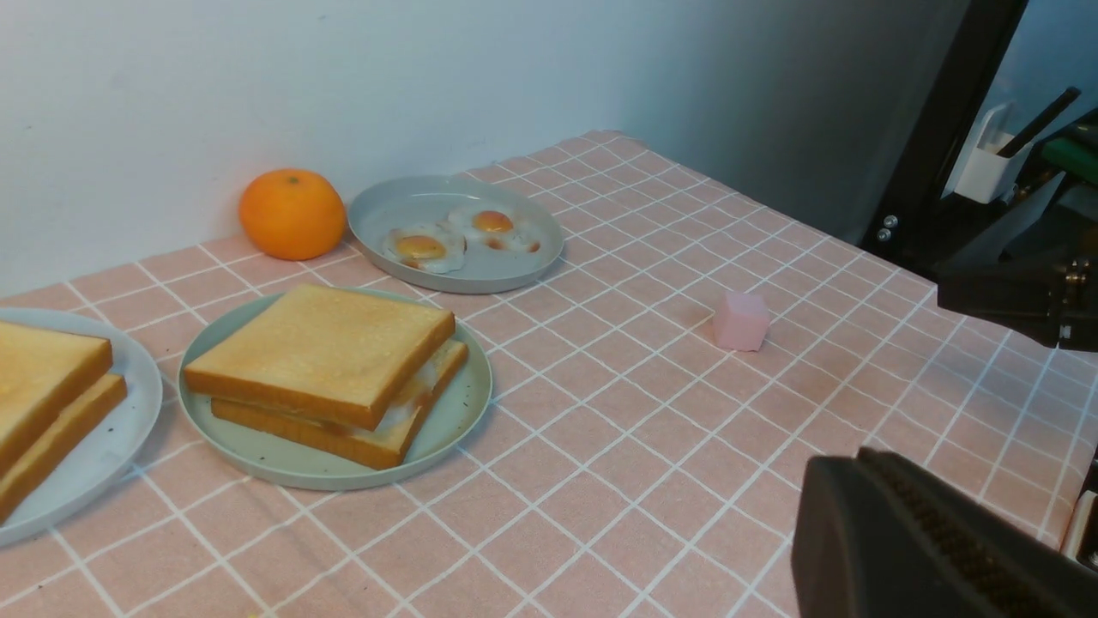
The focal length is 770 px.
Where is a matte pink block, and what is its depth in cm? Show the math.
Location: (741, 318)
Endpoints: (737, 350), (745, 293)
Apparent span = sqrt((745 - 737)^2 + (350 - 293)^2) = 58 px
Actual span ≈ 5.2 cm
Depth = focal length * actual span / apparent span = 770 * 5.2 / 58 = 69.0 cm
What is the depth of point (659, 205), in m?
0.922
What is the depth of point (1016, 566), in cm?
8.9
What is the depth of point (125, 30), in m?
0.495
